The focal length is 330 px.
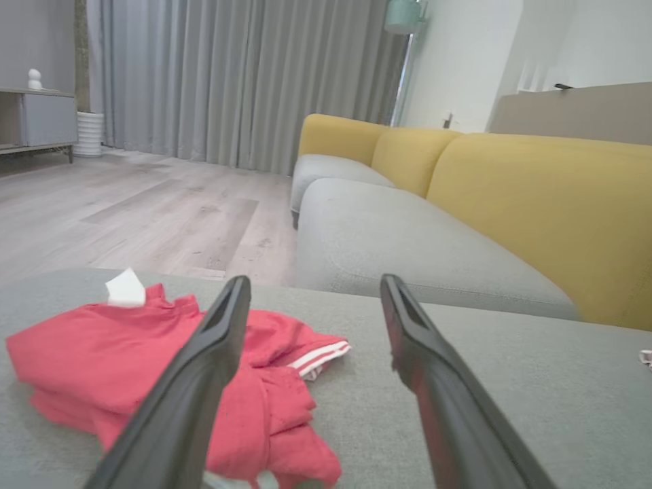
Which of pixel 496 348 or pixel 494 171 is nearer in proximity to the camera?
pixel 496 348

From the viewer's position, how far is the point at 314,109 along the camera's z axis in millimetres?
3456

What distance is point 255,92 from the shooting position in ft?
10.988

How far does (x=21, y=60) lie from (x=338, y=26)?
259.0cm

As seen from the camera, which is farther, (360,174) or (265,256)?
(360,174)

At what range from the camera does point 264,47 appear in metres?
3.223

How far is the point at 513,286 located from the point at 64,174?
257.6 centimetres

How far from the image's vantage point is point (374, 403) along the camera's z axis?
0.833ft

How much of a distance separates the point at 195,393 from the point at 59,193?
2.196 meters

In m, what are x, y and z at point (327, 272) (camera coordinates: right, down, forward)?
(0.002, 0.055, 0.655)

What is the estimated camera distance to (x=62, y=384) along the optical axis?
17.8 cm

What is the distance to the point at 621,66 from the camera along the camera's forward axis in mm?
1350

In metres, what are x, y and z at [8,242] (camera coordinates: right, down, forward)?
(-1.156, -0.011, 1.131)

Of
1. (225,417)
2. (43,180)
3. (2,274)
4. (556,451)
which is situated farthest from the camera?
(43,180)

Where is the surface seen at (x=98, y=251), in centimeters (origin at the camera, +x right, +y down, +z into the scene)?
(-84.9, 2.6, 119.4)

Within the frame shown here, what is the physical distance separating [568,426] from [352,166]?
6.653ft

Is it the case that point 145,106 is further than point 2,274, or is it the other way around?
point 145,106

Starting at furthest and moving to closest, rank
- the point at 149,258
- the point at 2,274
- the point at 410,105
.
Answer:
the point at 410,105
the point at 149,258
the point at 2,274

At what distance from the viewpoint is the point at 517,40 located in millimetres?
1661

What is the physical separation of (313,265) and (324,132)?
2237 millimetres

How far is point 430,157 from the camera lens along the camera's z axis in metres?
1.691

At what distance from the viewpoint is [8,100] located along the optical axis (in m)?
1.828

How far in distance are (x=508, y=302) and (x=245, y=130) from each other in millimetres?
3299
